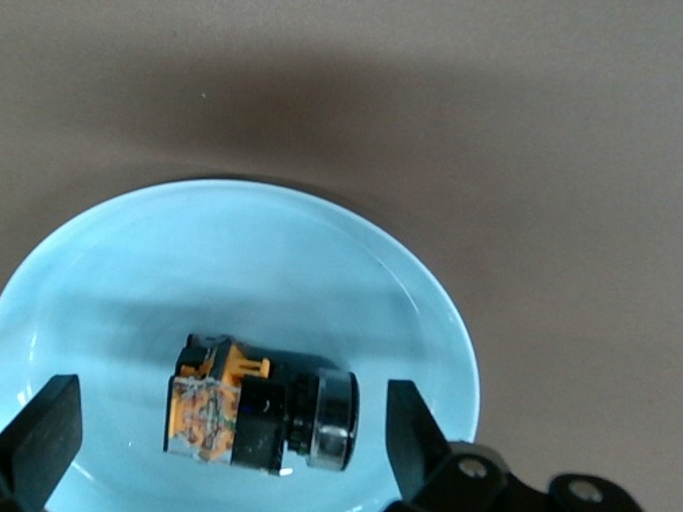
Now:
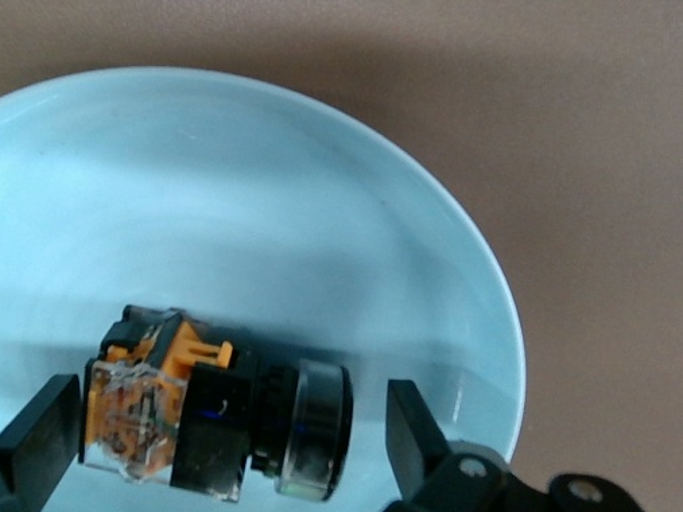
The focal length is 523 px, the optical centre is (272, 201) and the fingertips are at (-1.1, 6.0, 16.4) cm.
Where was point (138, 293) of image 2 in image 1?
[197, 323]
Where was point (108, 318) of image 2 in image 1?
[174, 342]
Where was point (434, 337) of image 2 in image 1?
[412, 340]
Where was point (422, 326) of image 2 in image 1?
[403, 333]
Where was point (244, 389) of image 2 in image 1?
[280, 392]
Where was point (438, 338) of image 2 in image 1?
[415, 340]
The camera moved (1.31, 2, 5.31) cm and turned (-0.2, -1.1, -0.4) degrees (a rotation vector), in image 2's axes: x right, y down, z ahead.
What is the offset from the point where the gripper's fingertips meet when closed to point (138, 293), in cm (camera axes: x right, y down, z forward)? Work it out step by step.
Match in image 1: (197, 323)
Lens distortion: small
Without the rotation = (197, 323) rotated by (0.2, 1.1, 0.4) degrees = (206, 320)
Parallax in x = 206 - 138 = 68 px
Pixels from centre = 206 - 272 = -66 px
Depth = (focal length × move right - pixels from centre × move ahead) / parallax = (523 × 1.31 - (-66) × 5.31) / 68 = (685.13 - (-350.46)) / 68 = 1035.59 / 68 = 15.2 cm
Right of the camera = (x - centre x) × depth / focal length = (138 - 272) × 15.2 / 523 = -3.9 cm
Down from the camera = (y - centre y) × depth / focal length = (293 - 201) × 15.2 / 523 = 2.7 cm
From the fingertips = (right, down, depth) - fingertips = (-3.9, 2.7, 15.2) - (-1.1, 6.0, 16.4) = (-2.8, -3.3, -1.2) cm
If I closed now, would that point be between the fingertips? no
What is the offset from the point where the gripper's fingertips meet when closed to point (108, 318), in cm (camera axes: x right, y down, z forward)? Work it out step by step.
Match in image 1: (174, 342)
Lens distortion: small
Without the rotation = (174, 342) rotated by (0.2, 1.1, 0.4) degrees = (183, 339)
Parallax in x = 183 - 108 = 75 px
Pixels from centre = 183 - 272 = -89 px
Depth = (focal length × move right - pixels from centre × move ahead) / parallax = (523 × 1.31 - (-89) × 5.31) / 75 = (685.13 - (-472.59)) / 75 = 1157.72 / 75 = 15.4 cm
Right of the camera = (x - centre x) × depth / focal length = (108 - 272) × 15.4 / 523 = -4.8 cm
Down from the camera = (y - centre y) × depth / focal length = (318 - 201) × 15.4 / 523 = 3.4 cm
From the fingertips = (right, down, depth) - fingertips = (-4.8, 3.4, 15.4) - (-1.1, 6.0, 16.4) = (-3.7, -2.6, -1.0) cm
If I closed now, would that point be between the fingertips? no
